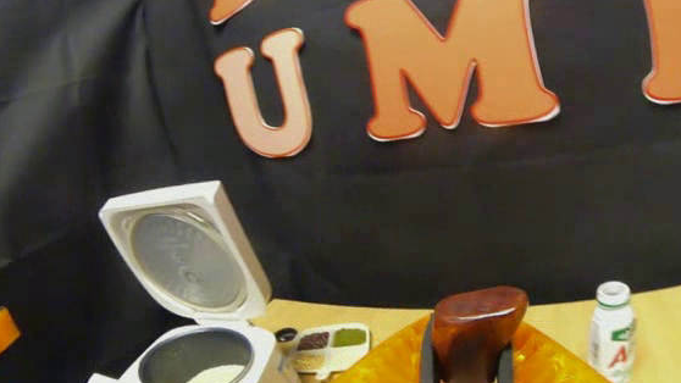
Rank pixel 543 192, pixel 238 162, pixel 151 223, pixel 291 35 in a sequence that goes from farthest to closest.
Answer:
1. pixel 238 162
2. pixel 291 35
3. pixel 543 192
4. pixel 151 223

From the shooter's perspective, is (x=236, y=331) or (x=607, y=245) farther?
(x=607, y=245)

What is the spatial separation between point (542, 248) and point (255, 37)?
83.0 cm

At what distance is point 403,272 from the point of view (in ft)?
2.88

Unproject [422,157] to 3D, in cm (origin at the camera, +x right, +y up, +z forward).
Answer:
(16.0, 7.4, 74.3)

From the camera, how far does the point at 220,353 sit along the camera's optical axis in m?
0.56

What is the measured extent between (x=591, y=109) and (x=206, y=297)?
28.19 inches

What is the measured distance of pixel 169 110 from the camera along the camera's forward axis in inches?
43.36

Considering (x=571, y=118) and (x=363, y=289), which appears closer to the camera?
(x=571, y=118)

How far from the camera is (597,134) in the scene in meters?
0.56

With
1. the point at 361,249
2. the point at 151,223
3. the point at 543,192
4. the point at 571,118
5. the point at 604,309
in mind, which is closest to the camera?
the point at 604,309

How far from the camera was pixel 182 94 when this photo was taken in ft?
3.50

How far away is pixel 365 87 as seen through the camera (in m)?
0.74

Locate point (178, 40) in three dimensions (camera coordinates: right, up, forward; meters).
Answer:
(-0.516, 0.467, 1.018)

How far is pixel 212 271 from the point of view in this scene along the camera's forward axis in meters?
0.52

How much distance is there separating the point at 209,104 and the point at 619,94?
0.99 metres

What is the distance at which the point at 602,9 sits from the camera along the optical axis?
472 millimetres

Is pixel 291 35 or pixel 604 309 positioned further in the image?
pixel 291 35

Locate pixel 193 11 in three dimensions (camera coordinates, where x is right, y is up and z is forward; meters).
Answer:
(-0.466, 0.545, 0.964)

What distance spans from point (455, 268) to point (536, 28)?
57.5cm

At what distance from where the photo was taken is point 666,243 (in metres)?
0.54

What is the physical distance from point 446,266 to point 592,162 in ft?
1.30

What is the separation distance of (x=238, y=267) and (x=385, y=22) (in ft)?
1.79
